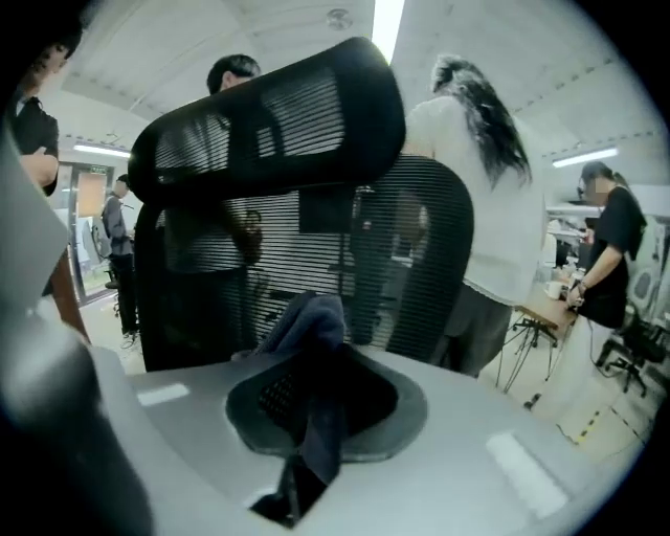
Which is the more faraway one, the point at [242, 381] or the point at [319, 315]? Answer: Looks like the point at [319, 315].
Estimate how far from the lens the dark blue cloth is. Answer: Its depth is about 4in.
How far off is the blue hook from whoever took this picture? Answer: There isn't a blue hook in this view.
